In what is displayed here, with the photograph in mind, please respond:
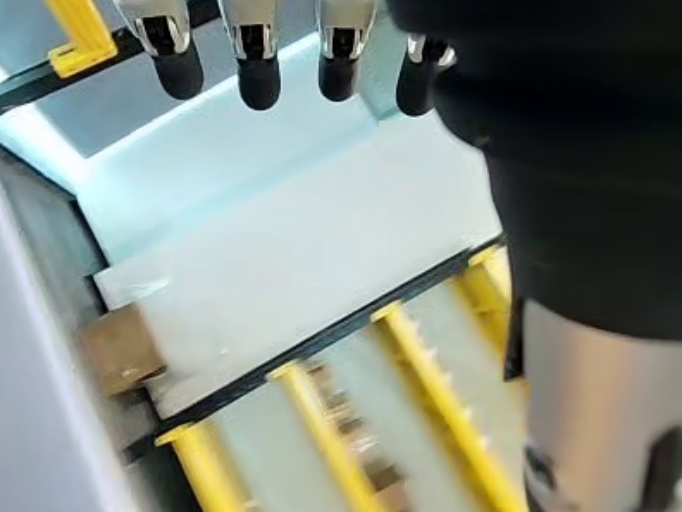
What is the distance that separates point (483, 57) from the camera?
0.198 feet

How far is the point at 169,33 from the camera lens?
156 millimetres

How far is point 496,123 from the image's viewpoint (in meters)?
0.063

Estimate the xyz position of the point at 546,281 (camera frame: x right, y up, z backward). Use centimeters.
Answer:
(2.6, -0.3, -7.2)

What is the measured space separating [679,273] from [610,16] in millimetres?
28

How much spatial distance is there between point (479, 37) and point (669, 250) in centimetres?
3.0

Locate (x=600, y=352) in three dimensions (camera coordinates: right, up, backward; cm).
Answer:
(3.2, -1.2, -7.2)

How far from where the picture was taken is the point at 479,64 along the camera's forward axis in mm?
61

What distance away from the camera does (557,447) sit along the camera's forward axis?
0.083 m

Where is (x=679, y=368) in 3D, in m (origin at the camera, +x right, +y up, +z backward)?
(0.039, -0.013, -0.069)

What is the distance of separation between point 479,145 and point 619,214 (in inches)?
0.69

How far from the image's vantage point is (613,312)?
68mm

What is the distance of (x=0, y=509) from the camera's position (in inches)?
7.83

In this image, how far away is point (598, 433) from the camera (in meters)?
0.078

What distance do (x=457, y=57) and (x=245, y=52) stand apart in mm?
131

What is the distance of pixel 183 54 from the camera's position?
0.552ft
